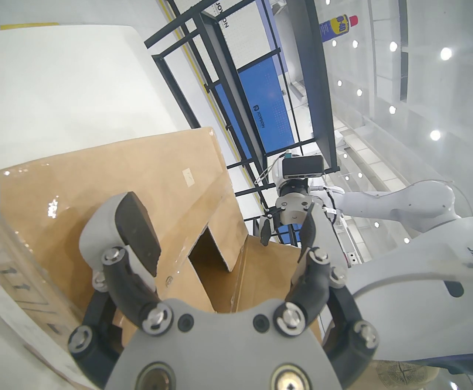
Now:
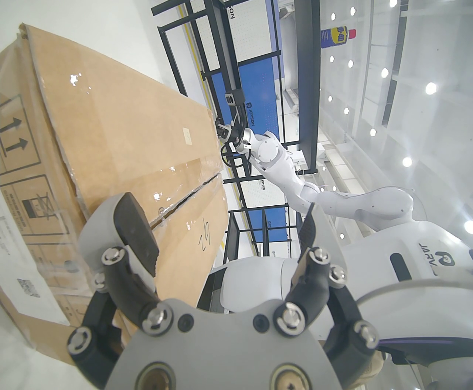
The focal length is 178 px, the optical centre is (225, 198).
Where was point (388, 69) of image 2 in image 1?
[396, 42]
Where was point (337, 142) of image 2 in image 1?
[356, 126]
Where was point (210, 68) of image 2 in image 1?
[213, 80]
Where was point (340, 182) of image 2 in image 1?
[366, 168]
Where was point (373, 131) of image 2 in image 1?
[392, 108]
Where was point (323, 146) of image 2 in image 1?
[341, 133]
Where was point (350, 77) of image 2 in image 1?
[357, 57]
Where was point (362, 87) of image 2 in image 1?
[372, 65]
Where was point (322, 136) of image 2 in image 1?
[338, 123]
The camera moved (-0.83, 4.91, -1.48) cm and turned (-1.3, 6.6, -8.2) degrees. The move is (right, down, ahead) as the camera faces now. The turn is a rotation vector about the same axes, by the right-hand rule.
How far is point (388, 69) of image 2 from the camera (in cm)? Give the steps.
Match in image 1: (396, 42)
Lens distortion: too large to triangulate
Depth ≈ 344.1 cm
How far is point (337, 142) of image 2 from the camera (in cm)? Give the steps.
Match in image 1: (356, 126)
Lens distortion: too large to triangulate
Depth ≈ 522.4 cm
